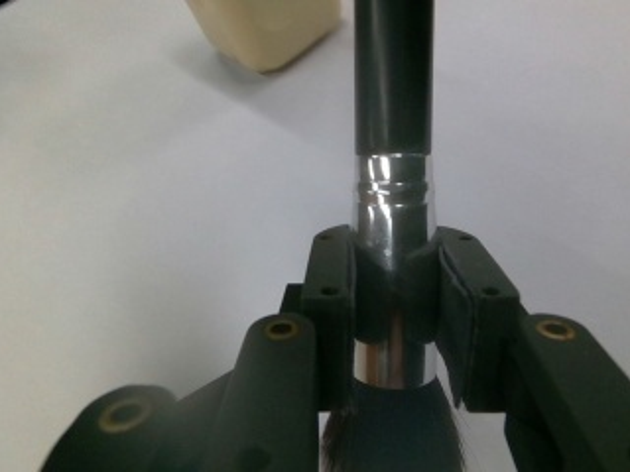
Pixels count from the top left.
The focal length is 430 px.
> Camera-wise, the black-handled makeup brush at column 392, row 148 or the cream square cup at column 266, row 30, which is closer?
The black-handled makeup brush.
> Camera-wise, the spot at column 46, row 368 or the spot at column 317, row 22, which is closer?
The spot at column 46, row 368.
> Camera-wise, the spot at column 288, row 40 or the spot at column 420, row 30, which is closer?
The spot at column 420, row 30.
